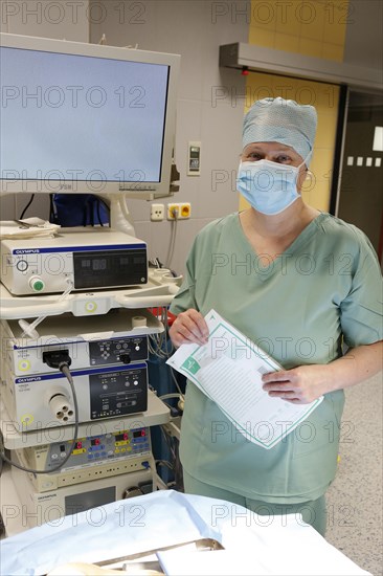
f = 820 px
Width of the blue face mask at 268,185 please. About 0.16 metres.
Tell me the actual length of the white document at 240,382. It's 0.31 metres long.
What's the distance from my viewpoint to the white document at 240,382? Depth: 1.96 metres.
Kindly provide the distance between the blue surgical cap at 282,125 and the white document at 240,382. Estimated: 0.62 metres.
What distance separates the blue surgical cap at 282,125 from the camera? Approximately 1.95 metres.
